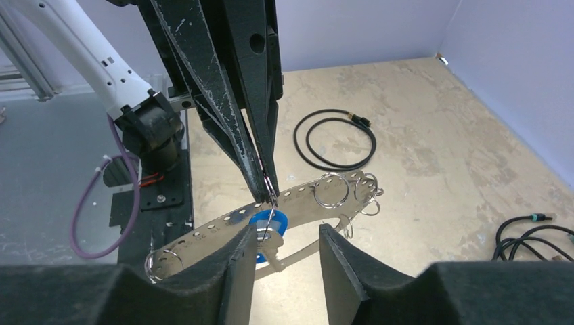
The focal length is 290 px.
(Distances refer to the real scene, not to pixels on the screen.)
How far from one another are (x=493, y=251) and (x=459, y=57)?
575 mm

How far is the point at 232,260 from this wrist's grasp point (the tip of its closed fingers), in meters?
0.063

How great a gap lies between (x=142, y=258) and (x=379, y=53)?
77.6 cm

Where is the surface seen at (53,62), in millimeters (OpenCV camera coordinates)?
(-523, -227, 636)

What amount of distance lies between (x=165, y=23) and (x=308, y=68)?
28.15 inches

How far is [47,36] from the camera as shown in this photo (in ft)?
1.247

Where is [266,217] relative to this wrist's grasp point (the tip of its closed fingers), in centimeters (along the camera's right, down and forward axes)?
(-1.3, 0.3, 1.7)

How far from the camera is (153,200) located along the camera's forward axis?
498 millimetres

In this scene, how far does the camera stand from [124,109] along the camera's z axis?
42.4 centimetres

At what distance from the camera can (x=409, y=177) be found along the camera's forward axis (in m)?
0.568

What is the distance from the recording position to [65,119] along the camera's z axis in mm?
614

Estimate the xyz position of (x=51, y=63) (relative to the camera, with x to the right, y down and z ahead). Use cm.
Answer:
(-52.9, -22.6, 63.6)

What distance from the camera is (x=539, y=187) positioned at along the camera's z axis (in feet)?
1.865

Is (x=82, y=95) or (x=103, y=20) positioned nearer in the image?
(x=103, y=20)

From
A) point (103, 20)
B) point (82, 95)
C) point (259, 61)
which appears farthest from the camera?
point (82, 95)

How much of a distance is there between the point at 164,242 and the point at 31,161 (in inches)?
12.68

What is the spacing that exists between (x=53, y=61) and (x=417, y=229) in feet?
2.689

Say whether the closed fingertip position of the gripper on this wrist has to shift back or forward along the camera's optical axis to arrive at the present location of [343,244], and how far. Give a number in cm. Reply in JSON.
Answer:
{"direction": "back", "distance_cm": 4.5}

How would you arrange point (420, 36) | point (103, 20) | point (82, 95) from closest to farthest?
1. point (103, 20)
2. point (82, 95)
3. point (420, 36)

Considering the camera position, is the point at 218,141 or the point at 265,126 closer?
the point at 265,126

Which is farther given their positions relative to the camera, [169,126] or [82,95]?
[82,95]

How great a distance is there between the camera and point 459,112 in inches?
27.69

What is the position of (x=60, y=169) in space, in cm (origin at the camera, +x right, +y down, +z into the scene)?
(-42.5, 0.6, 53.2)

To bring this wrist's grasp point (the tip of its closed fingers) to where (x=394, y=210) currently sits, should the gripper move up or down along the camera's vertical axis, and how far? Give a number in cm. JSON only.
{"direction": "down", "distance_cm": 5.1}

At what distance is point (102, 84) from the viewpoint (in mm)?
408

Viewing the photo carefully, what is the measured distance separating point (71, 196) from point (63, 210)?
0.029 m

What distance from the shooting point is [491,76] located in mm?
729
